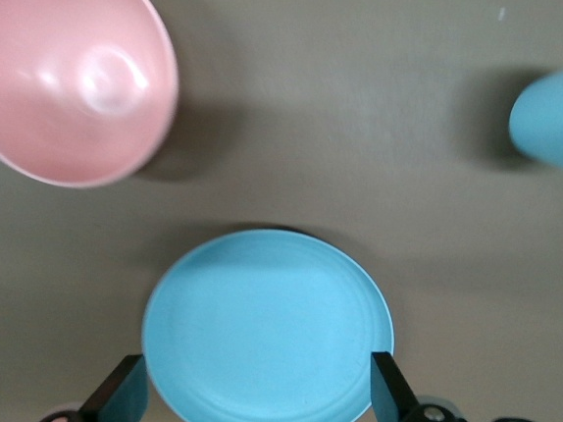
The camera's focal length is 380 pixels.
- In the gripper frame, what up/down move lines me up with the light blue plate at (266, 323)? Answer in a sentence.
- Go 0.046 m down.
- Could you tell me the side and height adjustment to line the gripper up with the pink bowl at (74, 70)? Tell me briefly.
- Approximately 0.136 m left and 0.152 m up.
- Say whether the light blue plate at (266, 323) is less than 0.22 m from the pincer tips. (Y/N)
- Y
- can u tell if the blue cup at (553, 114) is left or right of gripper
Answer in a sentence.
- It's right for the blue cup at (553, 114).
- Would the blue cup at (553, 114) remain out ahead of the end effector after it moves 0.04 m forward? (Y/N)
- Y
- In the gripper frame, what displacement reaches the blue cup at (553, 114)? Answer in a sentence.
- Move the gripper 0.168 m right, 0.114 m up and 0.067 m forward.
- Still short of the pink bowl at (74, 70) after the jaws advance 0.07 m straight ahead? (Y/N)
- Y
